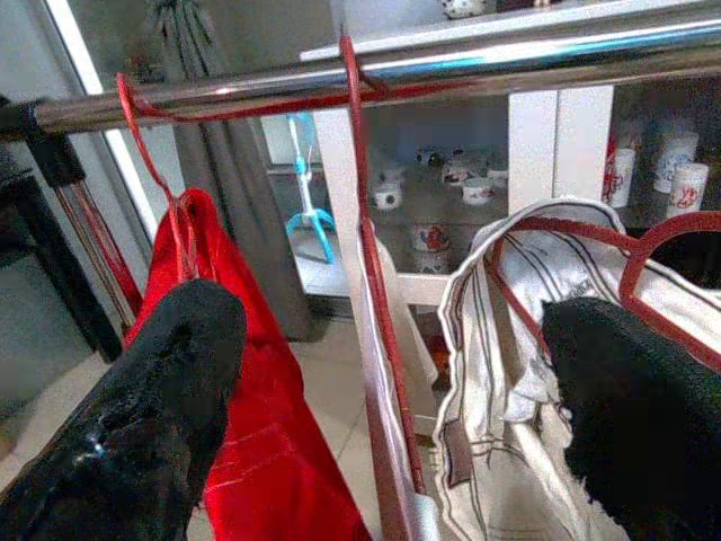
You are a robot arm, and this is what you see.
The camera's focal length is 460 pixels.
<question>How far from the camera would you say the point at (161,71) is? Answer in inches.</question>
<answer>44.7 inches</answer>
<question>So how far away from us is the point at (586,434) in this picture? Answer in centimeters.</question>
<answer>8.6 centimeters</answer>
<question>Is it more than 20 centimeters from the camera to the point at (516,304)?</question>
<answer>yes</answer>
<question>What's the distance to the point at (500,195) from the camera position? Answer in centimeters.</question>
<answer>77.1 centimeters</answer>
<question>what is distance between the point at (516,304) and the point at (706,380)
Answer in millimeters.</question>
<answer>201 millimeters</answer>
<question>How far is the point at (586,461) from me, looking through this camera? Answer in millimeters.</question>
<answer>86 millimeters</answer>
